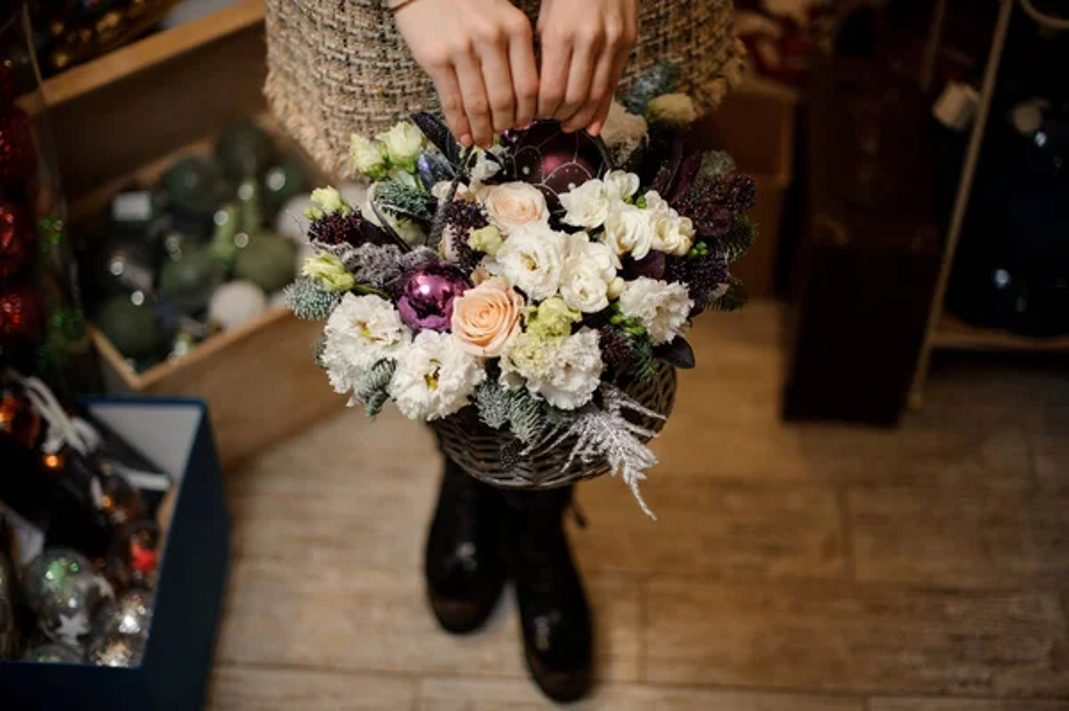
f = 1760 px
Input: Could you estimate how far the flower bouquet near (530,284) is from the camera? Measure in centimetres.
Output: 149.4 cm from the camera.
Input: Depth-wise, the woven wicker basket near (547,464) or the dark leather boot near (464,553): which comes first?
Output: I'd say the woven wicker basket.
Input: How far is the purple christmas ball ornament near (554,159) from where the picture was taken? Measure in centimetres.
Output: I'd say 157.0 cm.
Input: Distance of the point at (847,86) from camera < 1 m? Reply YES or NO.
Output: NO
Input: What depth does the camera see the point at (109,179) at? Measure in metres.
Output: 2.326 m.
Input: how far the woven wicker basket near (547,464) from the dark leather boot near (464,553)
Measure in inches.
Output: About 19.2 in, straight-line.
